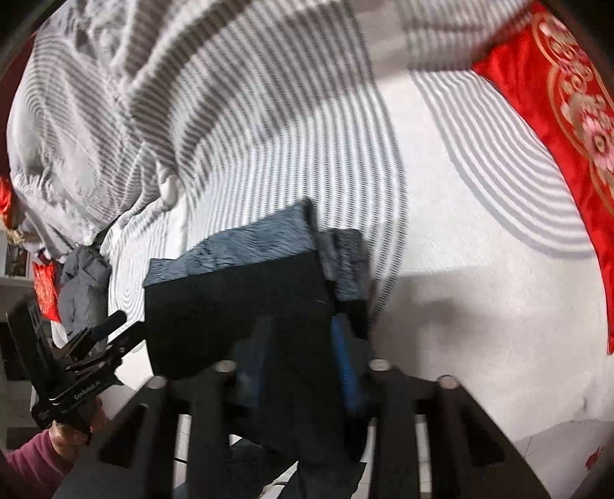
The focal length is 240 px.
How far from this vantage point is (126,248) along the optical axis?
462 mm

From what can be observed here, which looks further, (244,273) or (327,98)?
(327,98)

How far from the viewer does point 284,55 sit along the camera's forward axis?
0.655ft

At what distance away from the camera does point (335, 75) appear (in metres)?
0.226

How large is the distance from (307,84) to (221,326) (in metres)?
0.287

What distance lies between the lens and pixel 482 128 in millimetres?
170

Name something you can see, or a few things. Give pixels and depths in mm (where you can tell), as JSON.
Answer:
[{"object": "grey garment", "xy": [83, 284]}, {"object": "pants", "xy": [238, 307], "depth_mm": 174}]

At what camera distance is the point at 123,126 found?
0.277 metres

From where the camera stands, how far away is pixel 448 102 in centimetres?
19.3

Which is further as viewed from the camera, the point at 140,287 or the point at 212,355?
the point at 140,287

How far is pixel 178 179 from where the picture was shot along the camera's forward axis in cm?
38.1

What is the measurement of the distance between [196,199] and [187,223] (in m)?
0.050

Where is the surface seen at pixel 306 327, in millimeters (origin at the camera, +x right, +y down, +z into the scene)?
(1, 44, 147)

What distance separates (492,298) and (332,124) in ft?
0.844

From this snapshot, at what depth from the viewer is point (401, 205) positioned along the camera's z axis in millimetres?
205

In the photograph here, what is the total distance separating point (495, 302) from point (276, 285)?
18.1cm

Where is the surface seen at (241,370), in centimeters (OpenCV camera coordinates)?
(-2.3, 4.2, 8.0)

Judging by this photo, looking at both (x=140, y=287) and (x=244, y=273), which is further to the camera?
(x=140, y=287)
